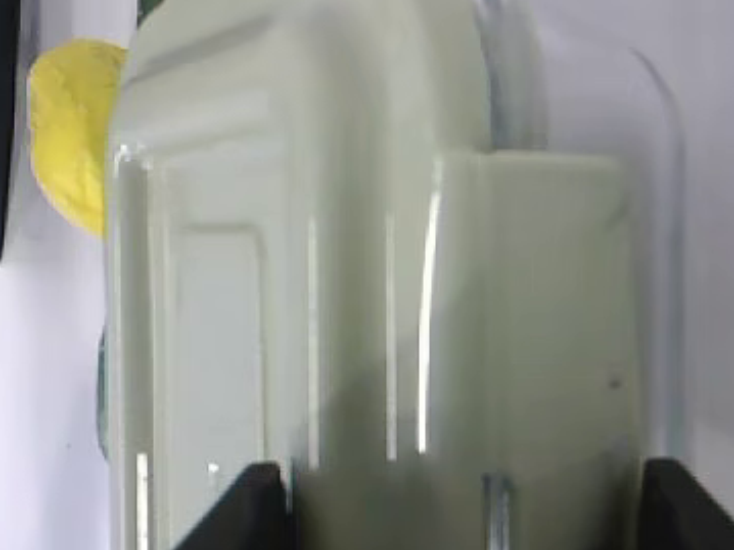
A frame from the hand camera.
Query: Estimate how far from the lens pixel (254, 86) is. Use cm.
Result: 12.4 centimetres
Query: Okay, pixel (25, 420) versus pixel (352, 510): which one's closer to the camera?
Result: Pixel (352, 510)
Query: Which is farther out, pixel (407, 266) or pixel (685, 387)?
Result: Pixel (685, 387)
Query: So how far away from us is pixel (187, 258) in this picture? Use cm.
Result: 14.9 centimetres
Query: Looking at this photo, what's the depth of pixel (520, 360)? Use cm.
Result: 9.7 centimetres
